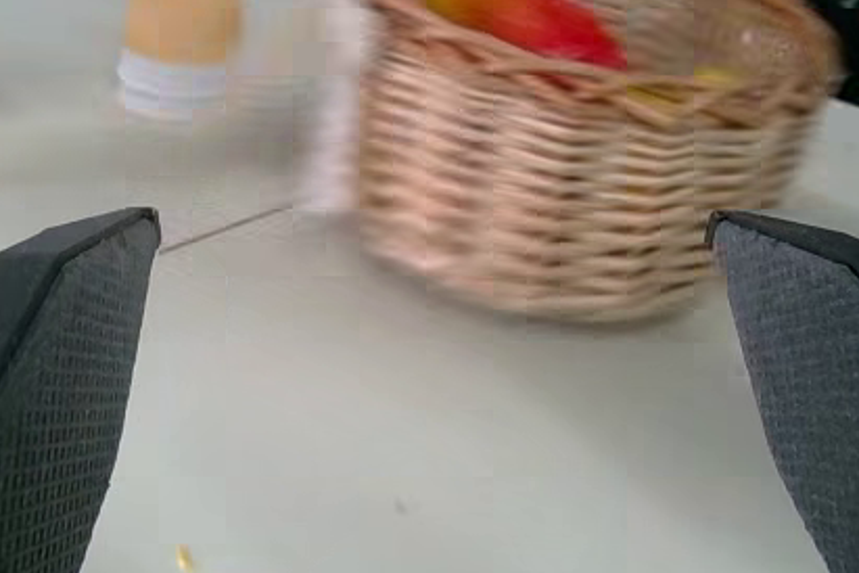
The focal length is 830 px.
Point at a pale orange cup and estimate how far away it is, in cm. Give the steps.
Pixel: (184, 3)
Endpoints: (128, 8), (242, 23)
Span in the image = sqrt((242 - 128)^2 + (23 - 8)^2) = 115 px
Physical span ≈ 6.0 cm
Depth = focal length * physical span / span in the image = 830 * 6.0 / 115 = 43.3 cm
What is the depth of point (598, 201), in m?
0.265
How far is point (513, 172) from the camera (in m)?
0.265
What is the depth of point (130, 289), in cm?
9.4
